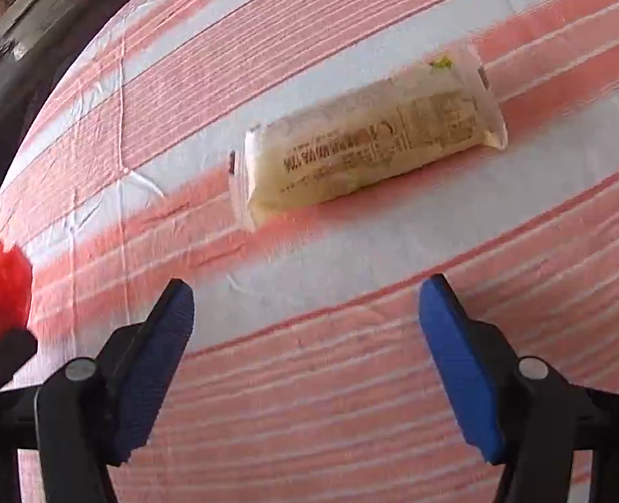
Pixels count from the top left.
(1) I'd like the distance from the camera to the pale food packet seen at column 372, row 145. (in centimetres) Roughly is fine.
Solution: Roughly 13 cm
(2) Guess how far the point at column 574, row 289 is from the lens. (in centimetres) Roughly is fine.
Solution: Roughly 11 cm
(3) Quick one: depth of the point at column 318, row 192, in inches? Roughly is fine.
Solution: Roughly 6 in
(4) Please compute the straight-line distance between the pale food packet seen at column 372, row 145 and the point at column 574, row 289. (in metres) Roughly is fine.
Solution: Roughly 0.08 m
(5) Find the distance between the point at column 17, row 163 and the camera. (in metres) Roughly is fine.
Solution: Roughly 0.31 m
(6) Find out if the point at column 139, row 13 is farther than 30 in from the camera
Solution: No
